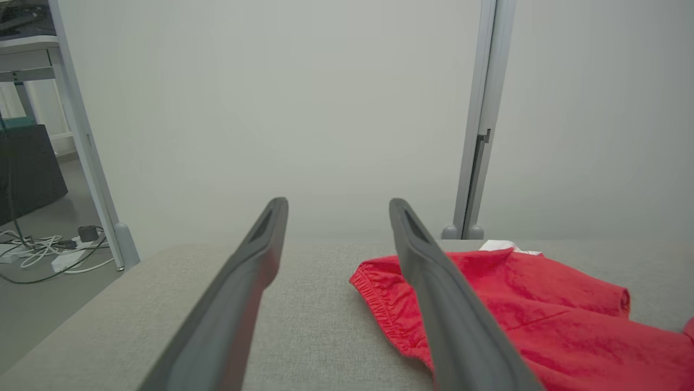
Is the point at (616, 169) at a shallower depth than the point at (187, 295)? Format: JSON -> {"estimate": false}
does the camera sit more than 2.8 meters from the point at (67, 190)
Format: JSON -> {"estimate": false}
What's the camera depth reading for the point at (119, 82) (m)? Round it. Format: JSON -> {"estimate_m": 0.64}
